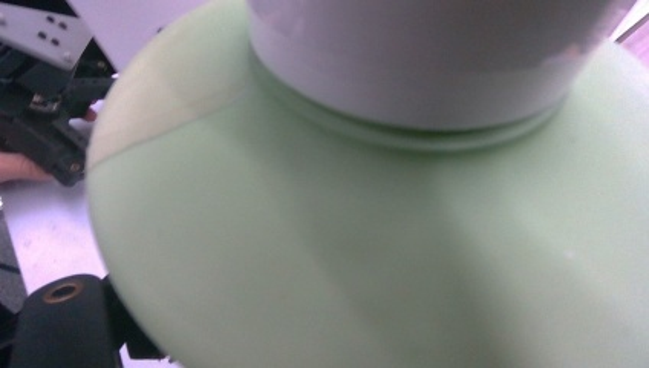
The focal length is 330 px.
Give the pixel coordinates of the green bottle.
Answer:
[345, 230]

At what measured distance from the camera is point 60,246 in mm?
270

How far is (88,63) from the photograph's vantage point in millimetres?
287

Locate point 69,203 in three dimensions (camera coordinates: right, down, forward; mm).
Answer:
(-225, 17, 292)

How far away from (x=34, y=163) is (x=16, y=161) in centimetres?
1.6

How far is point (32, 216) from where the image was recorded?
0.926 ft

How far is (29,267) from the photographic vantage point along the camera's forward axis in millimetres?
260

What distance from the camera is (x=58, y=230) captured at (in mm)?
277

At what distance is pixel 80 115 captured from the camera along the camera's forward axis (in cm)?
31.2

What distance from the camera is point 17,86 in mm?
229

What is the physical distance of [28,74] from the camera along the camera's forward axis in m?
0.224

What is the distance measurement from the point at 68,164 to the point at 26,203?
81mm

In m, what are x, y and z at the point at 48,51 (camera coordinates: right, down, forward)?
(-0.183, -0.088, 0.220)
